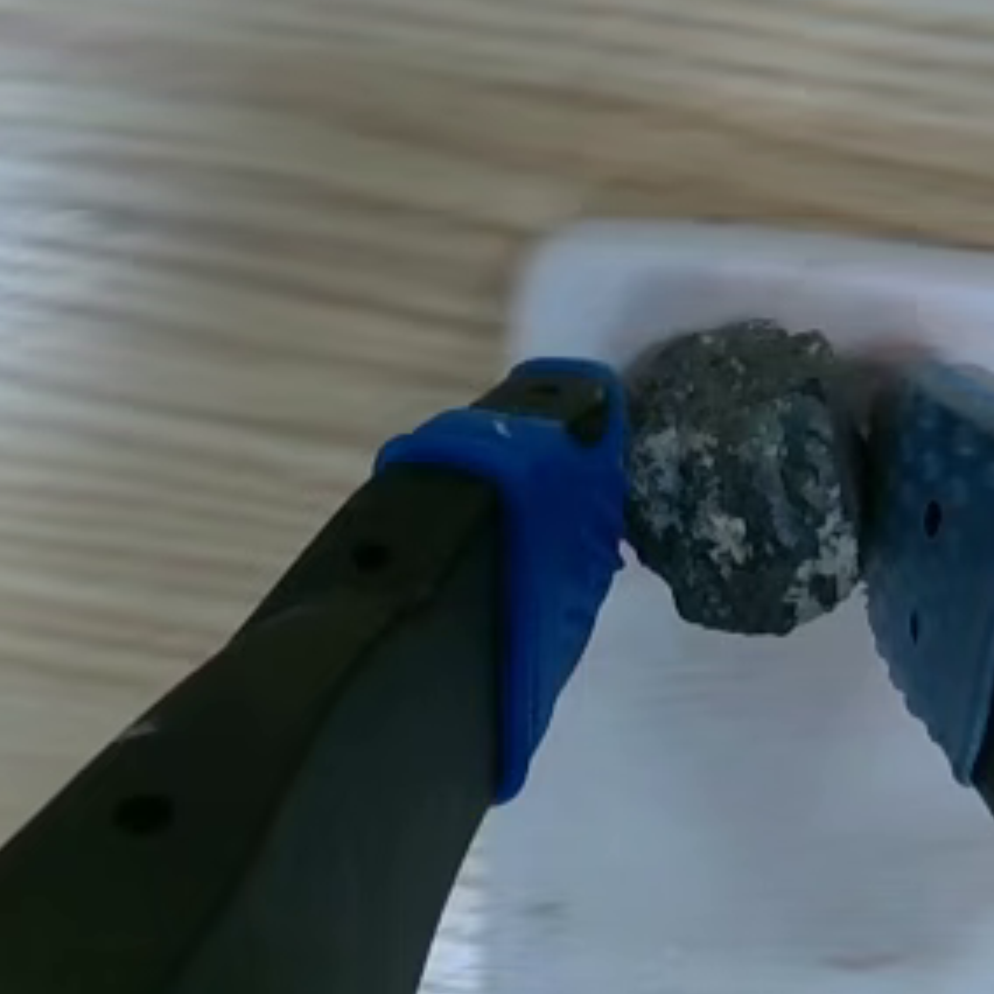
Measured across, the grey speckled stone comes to 2.2 centimeters.
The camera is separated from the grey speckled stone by 12.8 centimeters.
